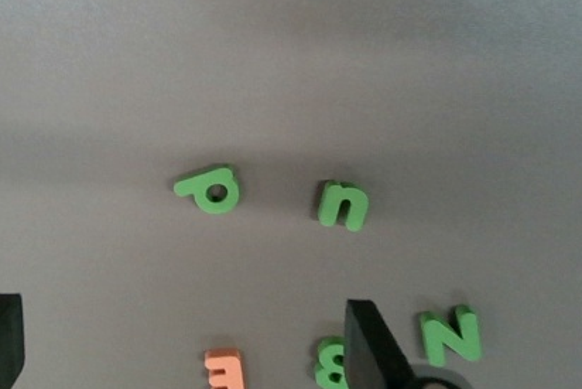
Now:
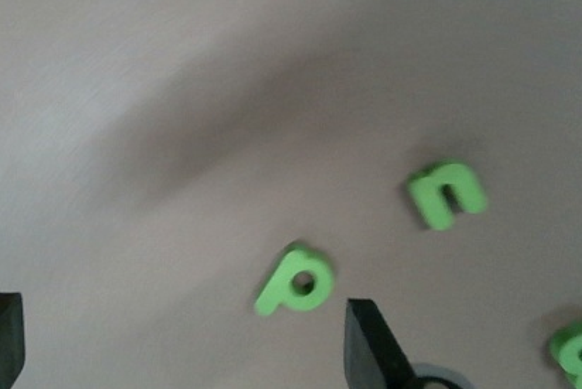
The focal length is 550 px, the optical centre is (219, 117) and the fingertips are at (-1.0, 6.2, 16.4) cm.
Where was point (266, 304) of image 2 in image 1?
[182, 189]
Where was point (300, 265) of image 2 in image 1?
[223, 180]
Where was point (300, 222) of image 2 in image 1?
[243, 155]
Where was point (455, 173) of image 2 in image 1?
[358, 198]
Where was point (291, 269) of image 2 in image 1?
[215, 179]
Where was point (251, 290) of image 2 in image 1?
[179, 174]
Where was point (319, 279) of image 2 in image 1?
[227, 198]
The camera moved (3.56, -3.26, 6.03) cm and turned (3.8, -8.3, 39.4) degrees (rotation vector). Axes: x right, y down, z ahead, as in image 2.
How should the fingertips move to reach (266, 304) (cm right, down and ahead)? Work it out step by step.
In image 1: (182, 189)
Lens distortion: small
Corrected for the turn = (182, 189) rotated by (-3.8, 8.3, -39.4) degrees = (323, 205)
Shift in y = 205 − 304 = -99 px
Pixels from centre = 205 − 117 = 88 px
Depth = (focal length × move down − pixels from centre × move ahead) / shift = (550 × (-3.26) − 88 × 6.03) / (-99) = (-1793 − 530.64) / (-99) = -2323.64 / (-99) = 23.5 cm
Right of the camera = (x − centre x) × depth / focal length = (266 − 219) × 23.5 / 550 = 2.0 cm
Down from the camera = (y − centre y) × depth / focal length = (304 − 117) × 23.5 / 550 = 8.0 cm
From the fingertips = (right, down, depth) − fingertips = (2.0, 8.0, 23.5) − (-1.0, 6.2, 16.4) = (3.0, 1.8, 7.1) cm
If I closed now, would that point be between the fingertips? no
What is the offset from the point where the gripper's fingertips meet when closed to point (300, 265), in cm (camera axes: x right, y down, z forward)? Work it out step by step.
In image 1: (223, 180)
Lens distortion: small
Corrected for the turn = (223, 180) rotated by (-3.8, 8.3, -39.4) degrees = (350, 172)
Shift in y = 172 − 265 = -93 px
Pixels from centre = 172 − 117 = 55 px
Depth = (focal length × move down − pixels from centre × move ahead) / shift = (550 × (-3.26) − 55 × 6.03) / (-93) = (-1793 − 331.65) / (-93) = -2124.65 / (-93) = 22.8 cm
Right of the camera = (x − centre x) × depth / focal length = (300 − 219) × 22.8 / 550 = 3.4 cm
Down from the camera = (y − centre y) × depth / focal length = (265 − 117) × 22.8 / 550 = 6.1 cm
From the fingertips = (right, down, depth) − fingertips = (3.4, 6.1, 22.8) − (-1.0, 6.2, 16.4) = (4.4, -0.1, 6.4) cm
If I closed now, would that point be between the fingertips? no
